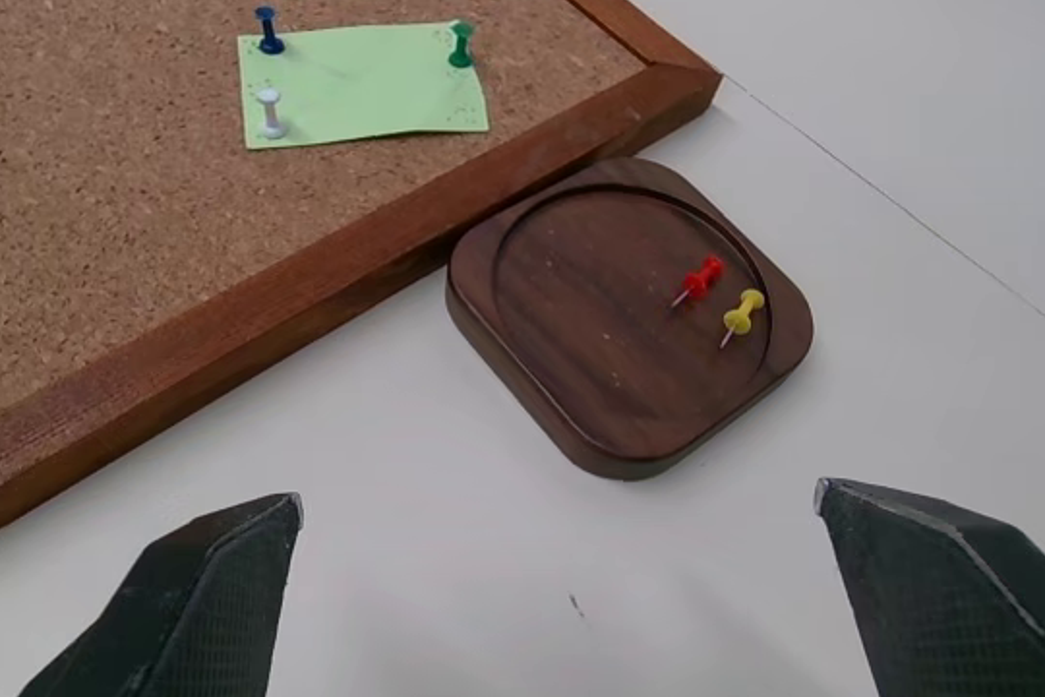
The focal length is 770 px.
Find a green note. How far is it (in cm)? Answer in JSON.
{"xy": [364, 82], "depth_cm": 23.6}
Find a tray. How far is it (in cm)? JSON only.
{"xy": [629, 314], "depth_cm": 21.3}
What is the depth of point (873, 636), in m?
0.09
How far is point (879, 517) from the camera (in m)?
0.09
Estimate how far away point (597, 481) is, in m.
0.20
